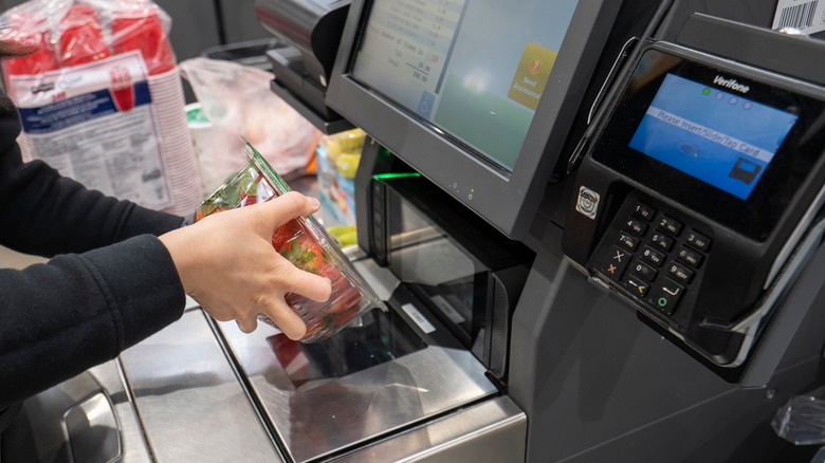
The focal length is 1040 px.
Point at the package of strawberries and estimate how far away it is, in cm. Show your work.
Pixel: (297, 251)
Endpoints: (236, 172), (352, 320)
Size in the image = √((352 − 236)² + (320 − 172)²) = 188 px
Real size ≈ 16.5 cm
Distance = focal length × real size ÷ size in the image = 1040 × 16.5 ÷ 188 = 91.3 cm
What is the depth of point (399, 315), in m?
1.085
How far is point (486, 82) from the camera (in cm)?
90.8
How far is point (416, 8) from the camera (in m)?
0.986
